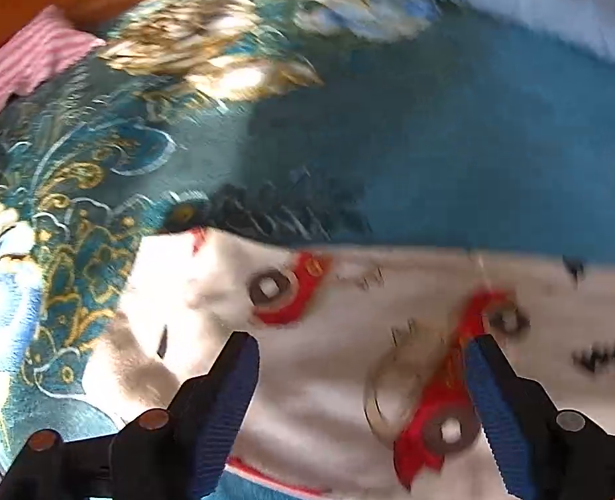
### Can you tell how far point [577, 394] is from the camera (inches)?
6.0

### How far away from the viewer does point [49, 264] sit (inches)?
9.2

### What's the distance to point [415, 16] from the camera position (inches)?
17.0

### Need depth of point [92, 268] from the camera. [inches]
9.1

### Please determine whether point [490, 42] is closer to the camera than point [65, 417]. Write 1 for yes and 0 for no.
0

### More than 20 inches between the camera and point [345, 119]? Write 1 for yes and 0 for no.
0

